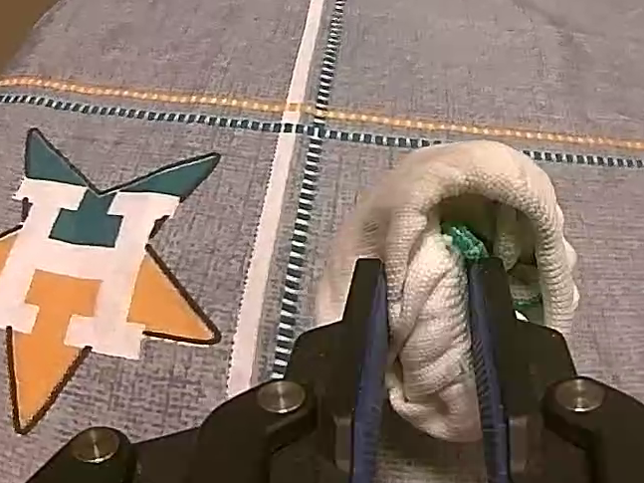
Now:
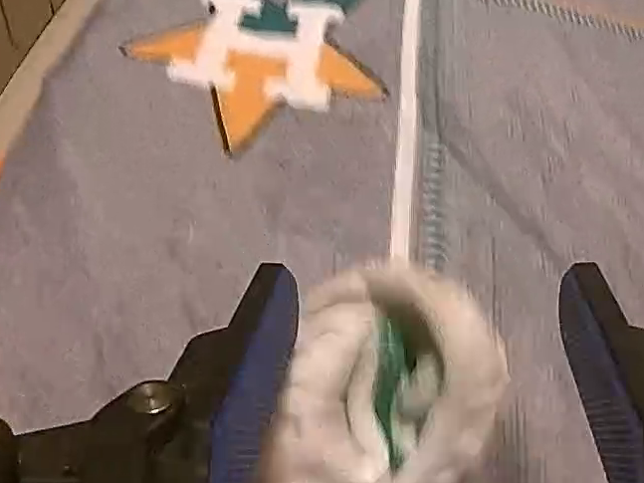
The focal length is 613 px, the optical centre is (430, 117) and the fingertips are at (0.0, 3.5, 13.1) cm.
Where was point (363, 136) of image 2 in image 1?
[178, 403]
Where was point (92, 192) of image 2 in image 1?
out of view
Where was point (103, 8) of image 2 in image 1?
out of view
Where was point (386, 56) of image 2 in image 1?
[228, 267]
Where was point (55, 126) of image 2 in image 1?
out of view
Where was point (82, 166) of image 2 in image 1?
out of view
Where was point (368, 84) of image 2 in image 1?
[193, 318]
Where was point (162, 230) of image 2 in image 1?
out of view
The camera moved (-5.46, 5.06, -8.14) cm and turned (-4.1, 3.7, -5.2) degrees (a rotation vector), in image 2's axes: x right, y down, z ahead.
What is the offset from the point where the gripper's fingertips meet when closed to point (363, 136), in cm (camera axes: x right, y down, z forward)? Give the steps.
Match in image 1: (178, 403)
Lens distortion: too large to triangulate
Depth ≈ 21.6 cm
Right of the camera = (x - centre x) · depth / focal length = (363 - 430) · 21.6 / 613 = -2.4 cm
Down from the camera = (y - centre y) · depth / focal length = (136 - 117) · 21.6 / 613 = 0.7 cm
Offset = (right, down, depth) - fingertips = (-2.4, 0.7, 21.6) - (0.0, 3.5, 13.1) = (-2.4, -2.8, 8.5) cm
Would closing now pinch that exact spot? no
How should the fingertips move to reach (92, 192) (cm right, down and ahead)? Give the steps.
Match in image 1: out of view, so can't triangulate
Depth ≈ 17.2 cm
Right of the camera ≈ -10.7 cm
Down from the camera ≈ 2.4 cm
Offset = (right, down, depth) - fingertips = (-10.7, 2.4, 17.2) - (0.0, 3.5, 13.1) = (-10.7, -1.1, 4.1) cm
Would closing now pinch that exact spot? no
